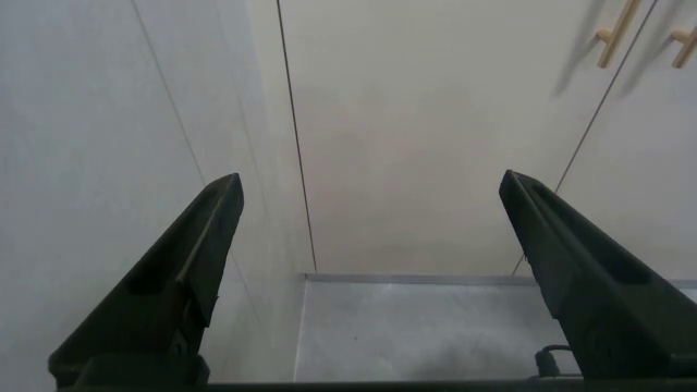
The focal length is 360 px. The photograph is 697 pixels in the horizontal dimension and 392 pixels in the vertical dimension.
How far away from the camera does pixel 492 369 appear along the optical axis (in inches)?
26.51

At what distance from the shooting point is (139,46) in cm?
19.9

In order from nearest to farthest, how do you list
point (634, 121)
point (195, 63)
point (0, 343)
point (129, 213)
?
point (0, 343) → point (129, 213) → point (195, 63) → point (634, 121)

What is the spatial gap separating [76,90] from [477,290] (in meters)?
0.777

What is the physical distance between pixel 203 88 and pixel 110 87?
114 mm

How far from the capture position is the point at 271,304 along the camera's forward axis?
0.493 metres

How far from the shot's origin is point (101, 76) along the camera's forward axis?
168 millimetres

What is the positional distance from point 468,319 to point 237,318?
1.765 feet

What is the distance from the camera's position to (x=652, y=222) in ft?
1.693

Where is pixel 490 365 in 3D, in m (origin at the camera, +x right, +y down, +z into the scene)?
(0.274, 0.317, 0.679)

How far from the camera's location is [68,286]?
0.146m

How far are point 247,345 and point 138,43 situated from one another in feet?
1.025

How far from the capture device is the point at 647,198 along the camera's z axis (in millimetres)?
485

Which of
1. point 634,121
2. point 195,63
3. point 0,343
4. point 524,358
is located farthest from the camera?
point 524,358

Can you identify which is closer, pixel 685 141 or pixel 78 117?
pixel 78 117

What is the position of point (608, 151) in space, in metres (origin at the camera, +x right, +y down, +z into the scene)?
(0.324, -0.061, 0.439)

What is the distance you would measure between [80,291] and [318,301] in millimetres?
633

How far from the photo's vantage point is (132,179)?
0.191m

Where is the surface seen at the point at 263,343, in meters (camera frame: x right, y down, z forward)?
(-0.108, 0.180, 0.447)

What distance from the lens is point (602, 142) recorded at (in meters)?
0.430

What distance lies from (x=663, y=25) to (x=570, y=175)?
0.189 meters

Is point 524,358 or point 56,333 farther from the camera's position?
point 524,358

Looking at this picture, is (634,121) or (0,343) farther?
(634,121)
